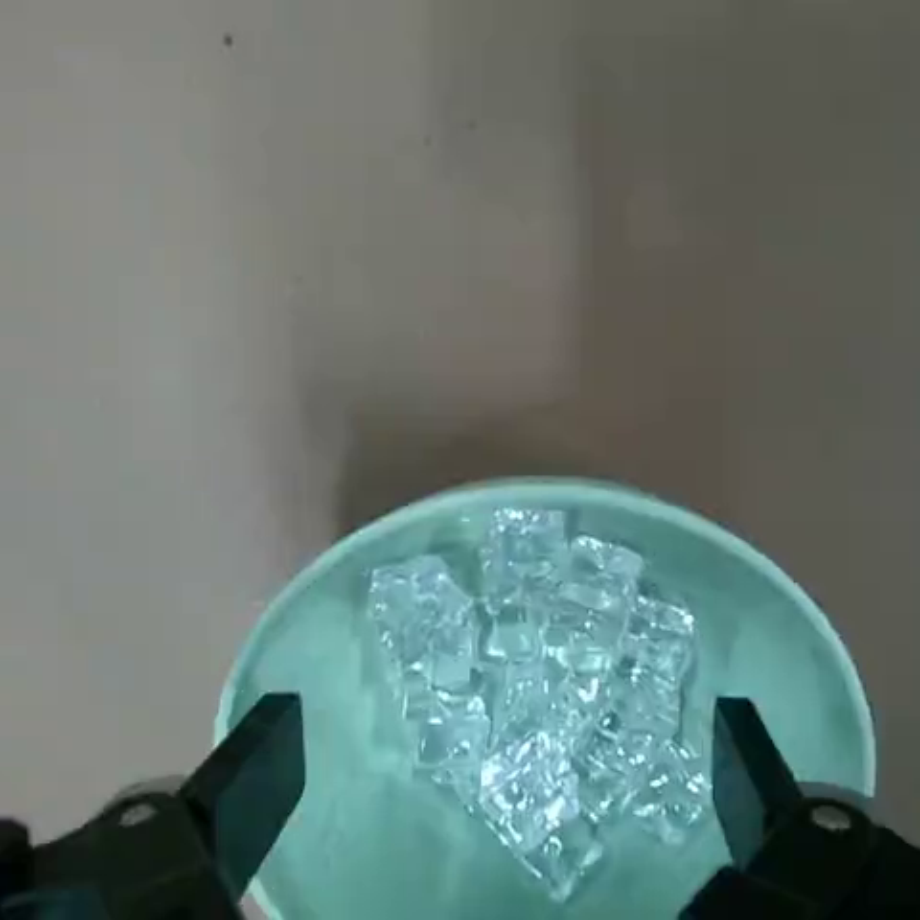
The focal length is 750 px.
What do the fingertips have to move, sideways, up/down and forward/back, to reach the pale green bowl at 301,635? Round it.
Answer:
0.05 meters to the left, 0.01 meters up, 0.01 meters forward
